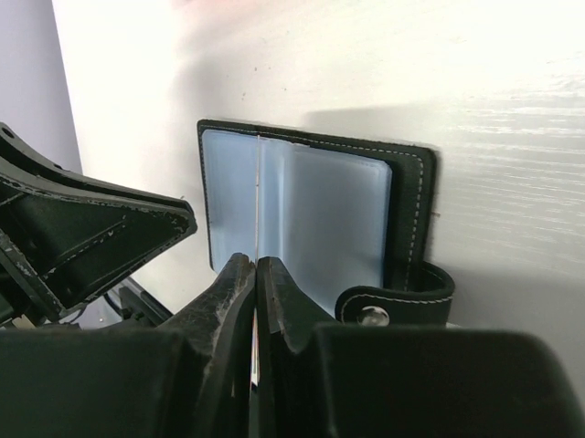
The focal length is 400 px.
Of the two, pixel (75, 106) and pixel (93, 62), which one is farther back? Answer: pixel (75, 106)
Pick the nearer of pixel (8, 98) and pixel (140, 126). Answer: pixel (140, 126)
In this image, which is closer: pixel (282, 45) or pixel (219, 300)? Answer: pixel (219, 300)
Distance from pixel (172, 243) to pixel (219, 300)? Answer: 5.1 inches
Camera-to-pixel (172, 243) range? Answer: 8.4 inches
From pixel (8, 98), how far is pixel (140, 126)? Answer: 13.5 inches
